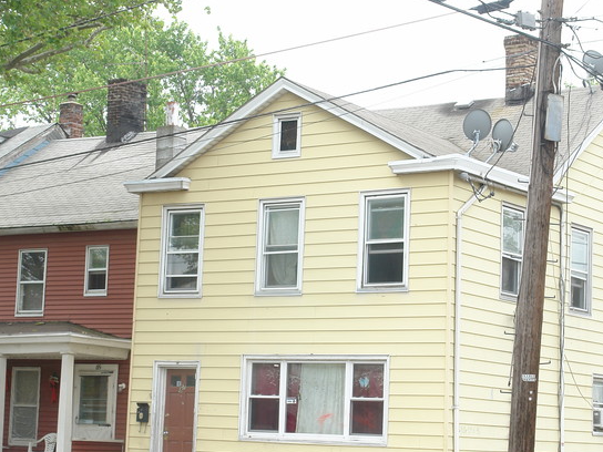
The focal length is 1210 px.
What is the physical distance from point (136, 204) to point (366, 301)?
8155 mm

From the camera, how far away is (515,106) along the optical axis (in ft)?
82.0

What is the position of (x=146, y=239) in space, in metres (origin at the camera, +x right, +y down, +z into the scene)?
(-3.05, 0.28, 23.86)

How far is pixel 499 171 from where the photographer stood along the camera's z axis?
20806 mm

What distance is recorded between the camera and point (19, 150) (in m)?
33.5

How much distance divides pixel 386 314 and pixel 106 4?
831cm

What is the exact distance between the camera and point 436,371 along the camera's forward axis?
65.2 feet

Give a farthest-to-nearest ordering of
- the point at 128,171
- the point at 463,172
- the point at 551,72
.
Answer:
the point at 128,171 > the point at 463,172 > the point at 551,72

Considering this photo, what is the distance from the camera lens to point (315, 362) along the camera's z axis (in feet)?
70.0

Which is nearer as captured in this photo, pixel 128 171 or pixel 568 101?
pixel 568 101

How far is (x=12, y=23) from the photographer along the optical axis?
869 inches

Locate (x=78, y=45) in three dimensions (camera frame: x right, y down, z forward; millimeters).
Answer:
(-4508, -3632, 24640)

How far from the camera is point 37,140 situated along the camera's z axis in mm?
34516

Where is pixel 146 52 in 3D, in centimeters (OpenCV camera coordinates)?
(-683, -766, 5384)

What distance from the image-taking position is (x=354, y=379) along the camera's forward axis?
20.8 meters

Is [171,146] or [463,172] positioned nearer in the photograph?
[463,172]

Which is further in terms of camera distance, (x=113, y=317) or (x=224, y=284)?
(x=113, y=317)

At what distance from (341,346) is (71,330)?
7.58 metres

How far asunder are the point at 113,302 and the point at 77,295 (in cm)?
108

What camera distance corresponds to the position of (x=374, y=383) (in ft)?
67.9

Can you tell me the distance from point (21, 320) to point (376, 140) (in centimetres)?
1114

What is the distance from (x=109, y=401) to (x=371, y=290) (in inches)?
335

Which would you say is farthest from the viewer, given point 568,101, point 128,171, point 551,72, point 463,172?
point 128,171
